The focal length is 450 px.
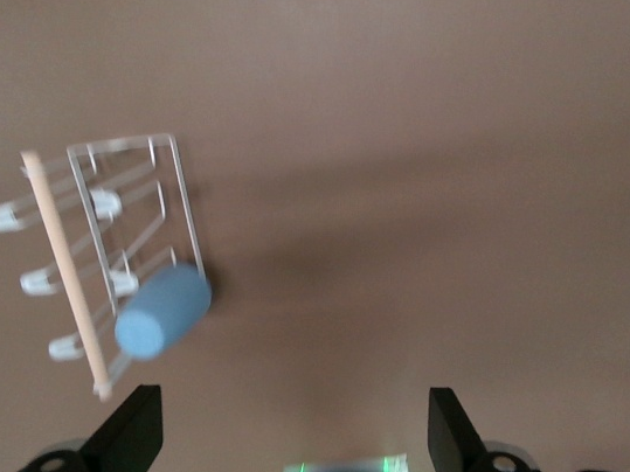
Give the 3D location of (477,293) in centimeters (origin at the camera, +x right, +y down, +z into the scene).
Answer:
(21.2, 7.5, 58.7)

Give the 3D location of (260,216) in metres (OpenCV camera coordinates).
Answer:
(-0.068, -0.024, 0.564)

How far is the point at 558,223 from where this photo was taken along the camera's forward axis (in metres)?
0.550

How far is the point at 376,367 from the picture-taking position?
0.633 m

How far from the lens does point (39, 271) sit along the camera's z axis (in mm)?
603

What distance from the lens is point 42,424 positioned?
69.9 centimetres

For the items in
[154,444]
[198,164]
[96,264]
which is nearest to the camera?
[154,444]

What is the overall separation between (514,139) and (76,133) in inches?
20.31

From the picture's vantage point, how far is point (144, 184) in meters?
0.552

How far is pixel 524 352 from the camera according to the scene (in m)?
0.614

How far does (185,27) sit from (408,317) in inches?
17.46

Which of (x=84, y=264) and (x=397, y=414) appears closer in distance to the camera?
(x=84, y=264)

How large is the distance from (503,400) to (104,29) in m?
0.697

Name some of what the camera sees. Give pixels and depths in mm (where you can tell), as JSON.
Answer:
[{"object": "wooden dowel", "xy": [63, 270], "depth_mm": 408}, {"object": "light-blue cup", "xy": [163, 312], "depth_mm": 482}, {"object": "white wire rack", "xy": [136, 210]}]

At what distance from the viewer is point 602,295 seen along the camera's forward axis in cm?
58.1

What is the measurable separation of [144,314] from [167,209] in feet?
0.498

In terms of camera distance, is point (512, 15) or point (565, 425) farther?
point (565, 425)

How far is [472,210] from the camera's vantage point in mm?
549
